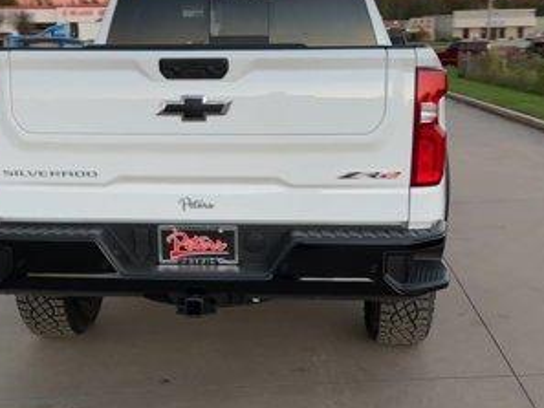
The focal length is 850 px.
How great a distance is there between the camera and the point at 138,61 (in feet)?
11.5

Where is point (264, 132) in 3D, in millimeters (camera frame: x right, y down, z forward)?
(-32, -294, 3516)

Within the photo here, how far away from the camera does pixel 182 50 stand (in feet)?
11.5

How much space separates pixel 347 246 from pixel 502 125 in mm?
11937

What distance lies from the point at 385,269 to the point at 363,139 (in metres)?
0.55

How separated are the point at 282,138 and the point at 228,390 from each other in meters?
1.38

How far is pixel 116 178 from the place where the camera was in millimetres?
3604

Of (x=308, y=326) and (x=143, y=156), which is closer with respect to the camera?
(x=143, y=156)

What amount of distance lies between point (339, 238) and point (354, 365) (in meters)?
1.17

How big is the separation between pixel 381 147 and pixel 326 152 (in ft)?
0.74

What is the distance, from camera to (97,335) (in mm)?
4930

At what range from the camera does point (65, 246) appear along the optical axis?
360 centimetres

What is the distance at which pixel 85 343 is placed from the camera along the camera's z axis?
481 centimetres

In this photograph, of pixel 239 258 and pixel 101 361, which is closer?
pixel 239 258

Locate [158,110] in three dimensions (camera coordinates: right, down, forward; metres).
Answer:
(-0.47, -0.39, 3.51)

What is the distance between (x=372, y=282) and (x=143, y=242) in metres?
0.99

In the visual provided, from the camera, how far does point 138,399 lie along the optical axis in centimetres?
407

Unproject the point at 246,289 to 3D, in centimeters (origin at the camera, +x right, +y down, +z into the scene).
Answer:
(-11, 36, 361)

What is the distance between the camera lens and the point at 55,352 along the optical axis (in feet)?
15.3

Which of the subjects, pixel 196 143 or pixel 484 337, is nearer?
pixel 196 143

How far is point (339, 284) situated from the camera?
3.64 m
